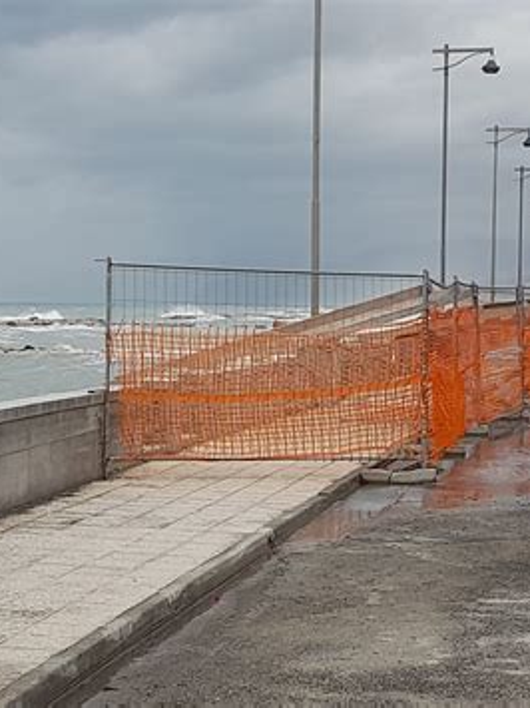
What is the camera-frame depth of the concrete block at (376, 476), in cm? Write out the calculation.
Edge pixels: (360, 475), (391, 476)
Physical size parallel to the image plane: about 32.8 cm
Size in pixels = sqrt((391 - 360)^2 + (476 - 475)^2) = 31 px
Focal length: about 1310 px
Depth = focal length * physical size / size in pixels = 1310 * 32.8 / 31 = 1386.1 cm
